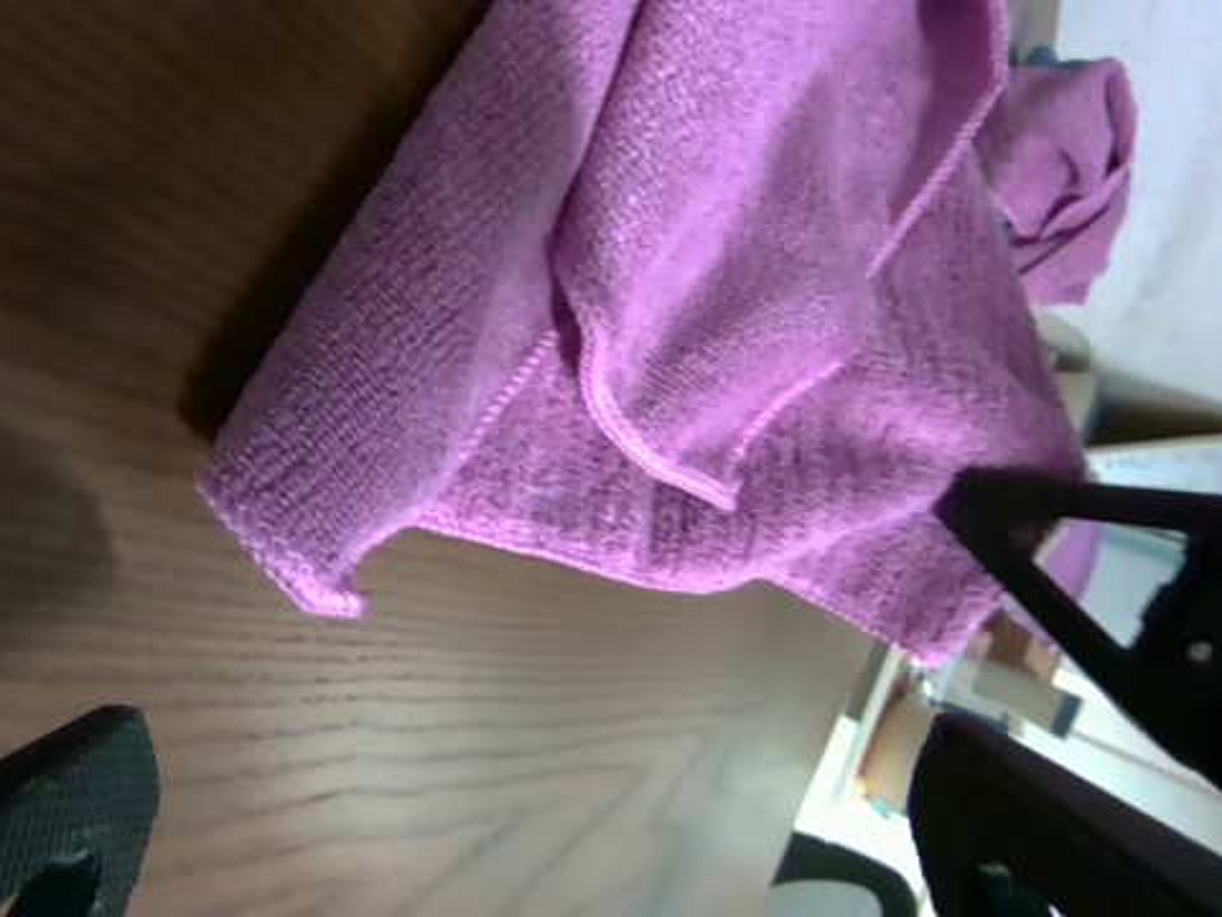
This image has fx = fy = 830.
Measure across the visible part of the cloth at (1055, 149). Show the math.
True size ≈ 14.1 cm
Edges: (1055, 67), (1055, 301)
Size in the image = 301 - 67 = 234 px
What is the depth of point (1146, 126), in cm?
69.6
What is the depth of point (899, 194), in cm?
23.8
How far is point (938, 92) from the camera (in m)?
0.246
